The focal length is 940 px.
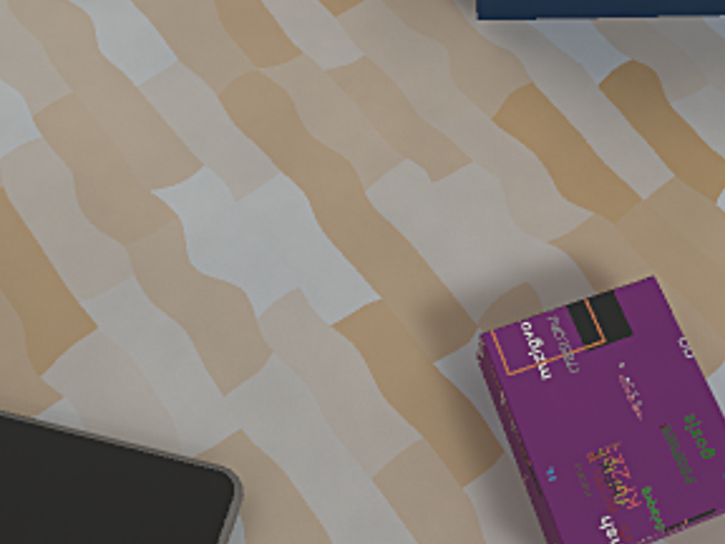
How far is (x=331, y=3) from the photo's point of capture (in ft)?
1.46

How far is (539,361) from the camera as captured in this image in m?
0.34

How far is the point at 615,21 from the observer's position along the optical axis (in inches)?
16.98

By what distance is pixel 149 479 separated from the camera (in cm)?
35.1

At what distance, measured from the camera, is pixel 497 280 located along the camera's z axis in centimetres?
38.1

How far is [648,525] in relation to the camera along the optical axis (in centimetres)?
31.2

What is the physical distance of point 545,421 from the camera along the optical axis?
32.8cm
